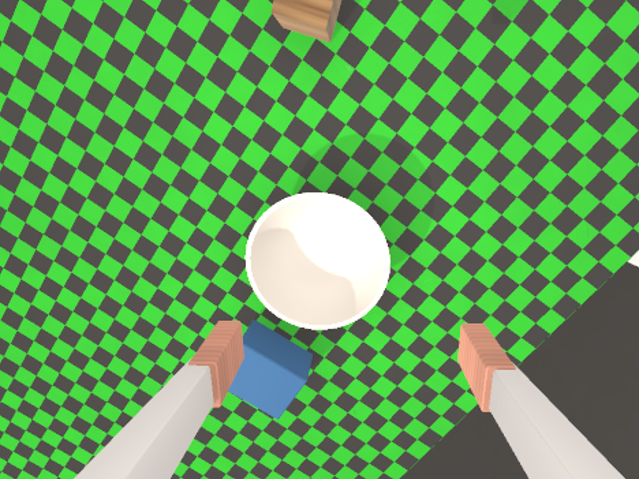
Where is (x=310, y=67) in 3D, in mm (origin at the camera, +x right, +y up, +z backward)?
(-5, 101, -216)

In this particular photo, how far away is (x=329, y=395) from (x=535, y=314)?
158 millimetres

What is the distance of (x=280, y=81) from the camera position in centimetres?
22.0

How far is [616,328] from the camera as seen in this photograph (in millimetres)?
591

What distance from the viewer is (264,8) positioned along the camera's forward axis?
0.691 feet

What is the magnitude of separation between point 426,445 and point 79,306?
0.921 feet

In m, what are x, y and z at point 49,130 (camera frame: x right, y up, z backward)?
(-0.172, 0.070, -0.245)

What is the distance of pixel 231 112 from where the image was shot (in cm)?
22.9

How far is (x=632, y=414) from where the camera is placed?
492 mm

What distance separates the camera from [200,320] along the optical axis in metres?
0.27

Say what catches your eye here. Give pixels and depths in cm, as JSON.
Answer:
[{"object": "bowl", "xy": [317, 261], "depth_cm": 24.5}, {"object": "block", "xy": [271, 370], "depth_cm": 24.0}]

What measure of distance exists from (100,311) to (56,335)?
0.04 m

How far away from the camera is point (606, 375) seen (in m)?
0.56

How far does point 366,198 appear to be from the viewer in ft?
0.77
